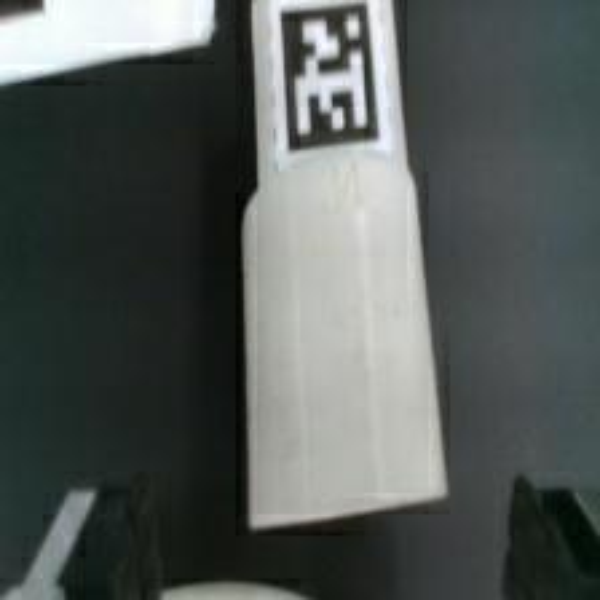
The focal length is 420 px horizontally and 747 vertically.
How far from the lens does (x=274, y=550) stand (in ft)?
0.383

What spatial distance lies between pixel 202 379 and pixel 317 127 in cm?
5.5

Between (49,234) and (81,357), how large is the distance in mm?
22

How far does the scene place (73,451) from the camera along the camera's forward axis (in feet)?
0.380

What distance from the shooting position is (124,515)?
0.075m

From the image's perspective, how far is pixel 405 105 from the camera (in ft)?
0.428

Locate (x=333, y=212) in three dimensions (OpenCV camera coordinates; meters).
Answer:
(0.006, -0.009, 0.082)

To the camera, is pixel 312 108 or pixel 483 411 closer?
pixel 312 108

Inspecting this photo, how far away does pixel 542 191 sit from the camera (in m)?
0.131

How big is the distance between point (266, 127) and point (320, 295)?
25 millimetres

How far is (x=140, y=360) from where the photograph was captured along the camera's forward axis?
119mm

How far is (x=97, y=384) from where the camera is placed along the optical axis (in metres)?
0.118

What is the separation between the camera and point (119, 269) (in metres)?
0.121

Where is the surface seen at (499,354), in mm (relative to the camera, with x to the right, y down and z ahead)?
(58, 10, 126)

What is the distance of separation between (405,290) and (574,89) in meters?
0.091

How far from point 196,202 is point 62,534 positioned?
0.065 meters

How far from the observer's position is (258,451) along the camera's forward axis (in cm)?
8.4

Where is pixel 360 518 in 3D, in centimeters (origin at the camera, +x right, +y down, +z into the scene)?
(1.6, 3.5, 11.9)

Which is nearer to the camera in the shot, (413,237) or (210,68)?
(413,237)

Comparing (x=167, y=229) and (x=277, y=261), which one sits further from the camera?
(x=167, y=229)

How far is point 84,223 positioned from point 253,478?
71mm
